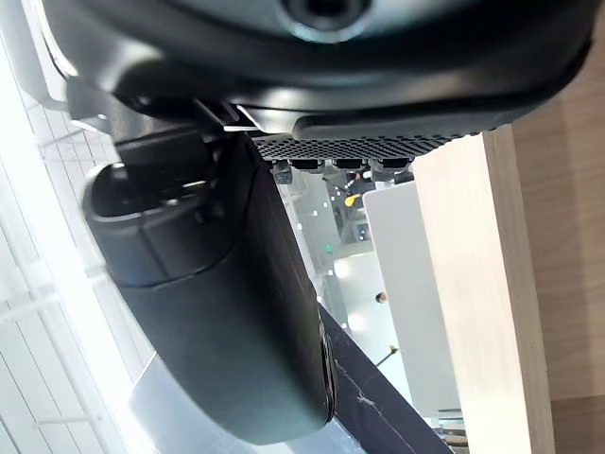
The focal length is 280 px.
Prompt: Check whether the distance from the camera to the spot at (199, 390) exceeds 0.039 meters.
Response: yes

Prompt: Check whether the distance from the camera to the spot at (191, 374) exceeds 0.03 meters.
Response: yes

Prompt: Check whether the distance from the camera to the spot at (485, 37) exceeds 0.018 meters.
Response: yes

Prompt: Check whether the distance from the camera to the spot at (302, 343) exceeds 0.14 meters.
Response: no

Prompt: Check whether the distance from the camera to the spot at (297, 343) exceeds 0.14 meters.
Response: no

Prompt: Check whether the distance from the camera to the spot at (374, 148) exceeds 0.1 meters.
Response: no

